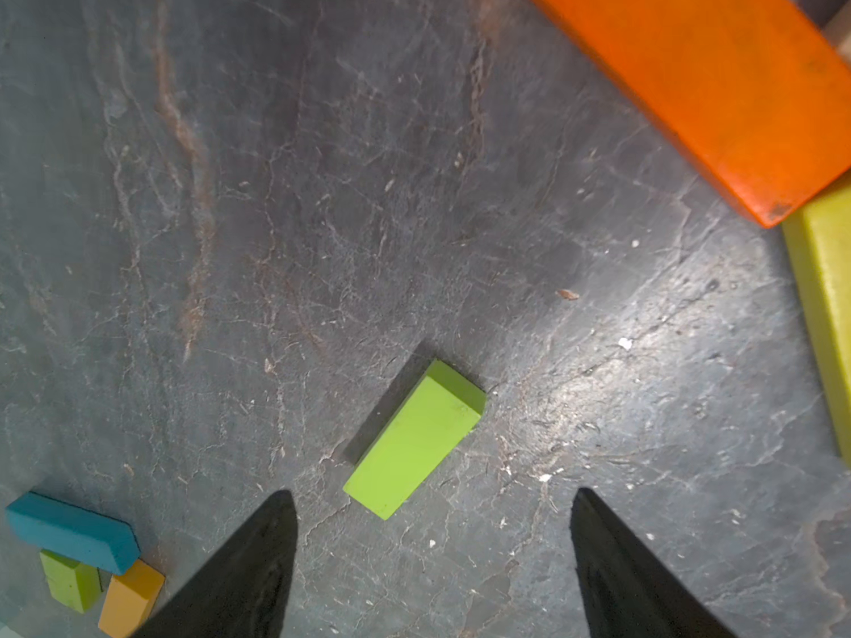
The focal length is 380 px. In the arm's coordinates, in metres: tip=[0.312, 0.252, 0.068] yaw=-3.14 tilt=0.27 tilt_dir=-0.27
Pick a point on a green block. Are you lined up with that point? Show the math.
Green block: pixel (439, 413)
Where the gripper would land: (475, 393)
Offset right in the picture ~ -0.012 m
Offset up in the picture ~ -0.008 m
Picture right, in the arm's axes = (cos(yaw), sin(yaw)) = (cos(-3.14), sin(-3.14)) = (-1.000, -0.002)
Picture up, in the arm's axes = (-sin(yaw), cos(yaw)) = (0.002, -1.000)
Move = offset right * picture right + offset up * picture up = -0.012 * (-1.000, -0.002) + (-0.008) * (0.002, -1.000) = (0.012, 0.008) m
Goal = tip + move = (0.312, 0.252) + (0.012, 0.008) = (0.324, 0.260) m
Distance to move = sqrt(0.012**2 + 0.008**2) = 0.014 m
Lined up (within 0.02 m)? 0.014 < 0.02, so yes
